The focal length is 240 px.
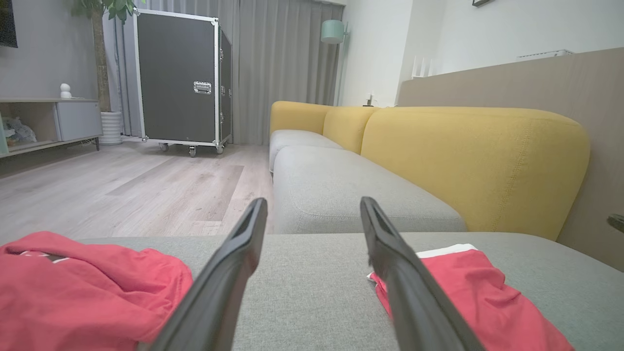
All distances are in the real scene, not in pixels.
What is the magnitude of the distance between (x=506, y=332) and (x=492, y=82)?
4.021ft

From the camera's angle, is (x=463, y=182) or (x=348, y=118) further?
(x=348, y=118)

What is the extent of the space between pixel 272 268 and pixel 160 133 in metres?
2.515

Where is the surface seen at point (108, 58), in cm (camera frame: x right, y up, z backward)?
(-252.7, 158.9, -283.0)

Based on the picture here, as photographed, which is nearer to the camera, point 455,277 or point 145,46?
point 455,277

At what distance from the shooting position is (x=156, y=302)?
235 millimetres

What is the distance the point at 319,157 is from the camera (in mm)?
1230

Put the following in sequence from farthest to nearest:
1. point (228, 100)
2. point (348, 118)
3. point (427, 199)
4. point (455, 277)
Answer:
point (228, 100)
point (348, 118)
point (427, 199)
point (455, 277)

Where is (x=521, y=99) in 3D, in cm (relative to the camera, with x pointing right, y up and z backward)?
(84.6, 35.1, -93.5)

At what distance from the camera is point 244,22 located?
10.262 ft

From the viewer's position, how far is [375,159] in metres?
1.477

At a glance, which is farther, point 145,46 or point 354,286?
point 145,46

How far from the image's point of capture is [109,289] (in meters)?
0.221

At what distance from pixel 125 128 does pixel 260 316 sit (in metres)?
3.926

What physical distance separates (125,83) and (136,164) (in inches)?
68.70

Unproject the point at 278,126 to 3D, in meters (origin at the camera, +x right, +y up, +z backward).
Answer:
(-0.393, 0.686, -2.763)

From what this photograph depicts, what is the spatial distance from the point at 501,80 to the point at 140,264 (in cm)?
139.4

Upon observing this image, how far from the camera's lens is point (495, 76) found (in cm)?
105.0

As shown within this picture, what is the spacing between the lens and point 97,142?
2.288 metres

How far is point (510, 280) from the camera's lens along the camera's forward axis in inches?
13.54

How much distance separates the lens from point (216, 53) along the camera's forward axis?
2188 millimetres

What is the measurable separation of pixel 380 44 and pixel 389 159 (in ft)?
4.751

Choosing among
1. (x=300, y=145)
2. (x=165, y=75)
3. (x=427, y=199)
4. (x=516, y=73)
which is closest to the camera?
(x=427, y=199)
